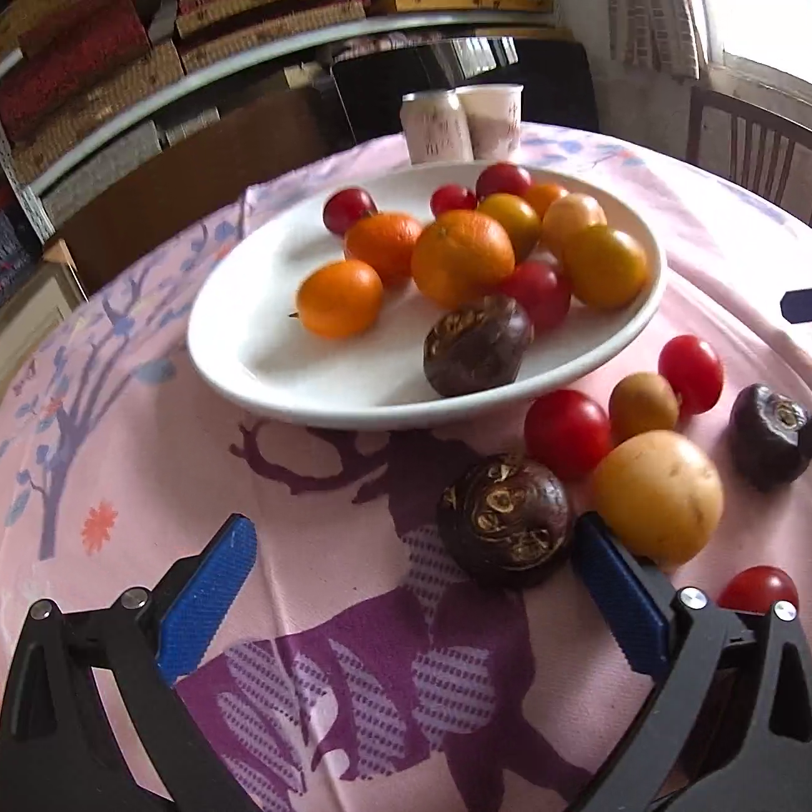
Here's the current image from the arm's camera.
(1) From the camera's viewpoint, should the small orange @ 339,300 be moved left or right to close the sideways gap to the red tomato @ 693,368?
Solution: right
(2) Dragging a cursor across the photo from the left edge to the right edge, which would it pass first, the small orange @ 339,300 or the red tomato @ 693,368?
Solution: the small orange
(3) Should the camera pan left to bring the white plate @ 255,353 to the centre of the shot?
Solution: yes
